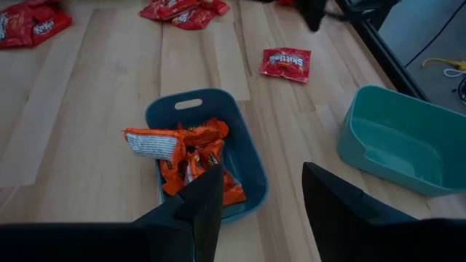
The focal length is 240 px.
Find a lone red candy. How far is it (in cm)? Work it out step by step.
Position in the image: (286, 62)
Opposite edges: (262, 60), (308, 66)
Size in the image = √((308 − 262)² + (66 − 60)²) = 46 px
True size ≈ 7.8 cm
Distance = focal length × true size ÷ size in the image = 240 × 7.8 ÷ 46 = 40.7 cm
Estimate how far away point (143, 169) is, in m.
0.288
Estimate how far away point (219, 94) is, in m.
0.290
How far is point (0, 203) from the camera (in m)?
0.255
